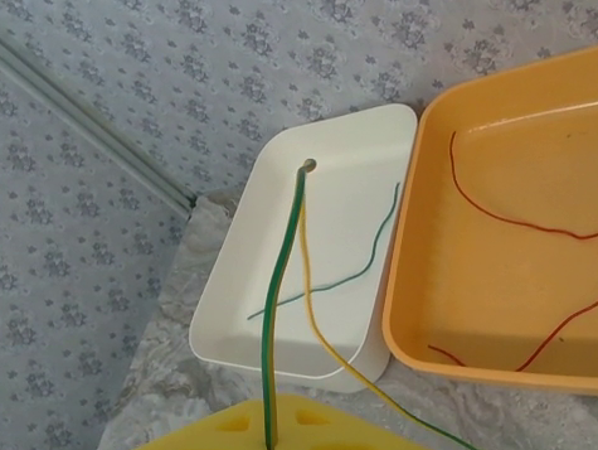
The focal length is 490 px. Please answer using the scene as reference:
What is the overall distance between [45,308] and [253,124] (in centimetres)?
43.2

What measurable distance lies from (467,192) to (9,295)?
649 millimetres

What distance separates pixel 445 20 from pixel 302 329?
38.8 cm

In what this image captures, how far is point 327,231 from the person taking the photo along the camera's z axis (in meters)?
0.69

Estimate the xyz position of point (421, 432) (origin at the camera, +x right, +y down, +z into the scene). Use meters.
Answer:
(0.116, 0.199, 0.472)

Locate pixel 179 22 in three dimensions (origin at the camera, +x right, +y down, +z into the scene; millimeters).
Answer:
(-152, -258, 619)

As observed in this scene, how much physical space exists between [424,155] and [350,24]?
17.2 cm

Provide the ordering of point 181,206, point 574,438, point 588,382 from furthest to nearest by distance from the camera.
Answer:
point 181,206, point 574,438, point 588,382

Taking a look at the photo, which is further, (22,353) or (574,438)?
(22,353)

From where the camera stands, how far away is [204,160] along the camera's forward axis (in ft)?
2.85

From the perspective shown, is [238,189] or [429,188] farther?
[238,189]

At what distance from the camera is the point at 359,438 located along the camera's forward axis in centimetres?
7.3

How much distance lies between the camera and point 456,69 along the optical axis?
58.8 cm

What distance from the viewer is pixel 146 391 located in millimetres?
716

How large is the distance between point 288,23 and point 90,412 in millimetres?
665

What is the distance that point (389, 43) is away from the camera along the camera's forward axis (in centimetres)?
57.8

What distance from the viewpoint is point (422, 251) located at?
54.5 centimetres

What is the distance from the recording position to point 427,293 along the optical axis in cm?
53.3

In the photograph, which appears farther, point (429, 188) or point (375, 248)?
point (375, 248)

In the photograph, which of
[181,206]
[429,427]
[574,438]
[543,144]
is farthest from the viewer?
[181,206]

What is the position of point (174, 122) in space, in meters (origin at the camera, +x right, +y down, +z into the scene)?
(-0.204, -0.167, 0.797)

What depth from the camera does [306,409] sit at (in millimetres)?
83

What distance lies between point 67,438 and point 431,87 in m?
0.74
